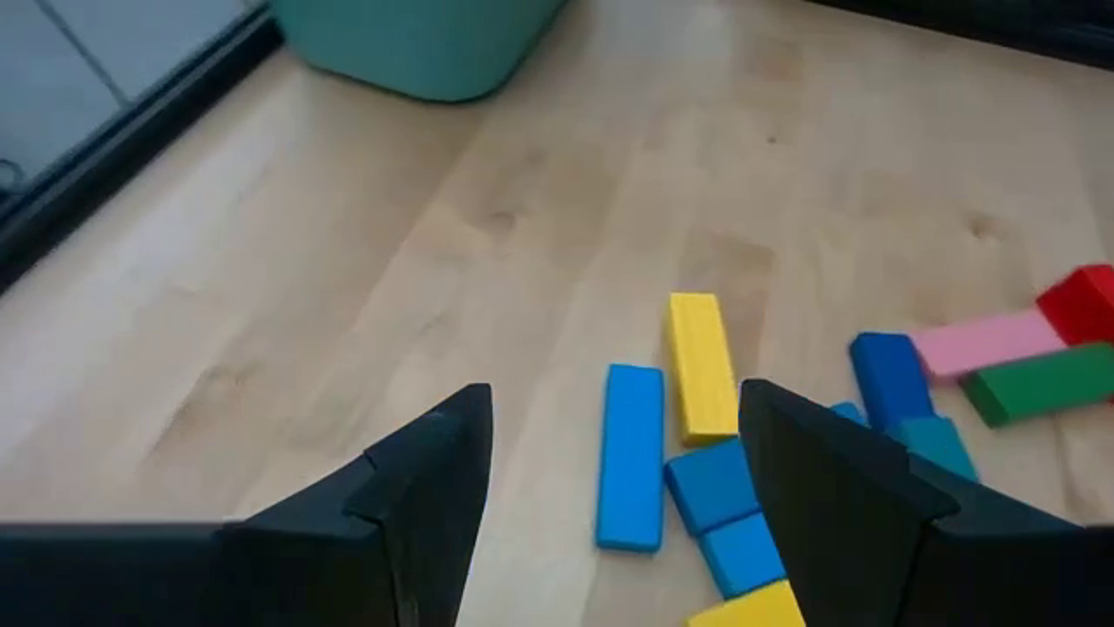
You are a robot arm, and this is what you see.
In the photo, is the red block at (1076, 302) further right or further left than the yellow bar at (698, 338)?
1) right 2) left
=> 1)
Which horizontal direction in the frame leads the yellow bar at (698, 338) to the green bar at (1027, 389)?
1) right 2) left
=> 1)
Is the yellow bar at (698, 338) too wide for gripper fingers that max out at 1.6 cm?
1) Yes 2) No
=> 1)
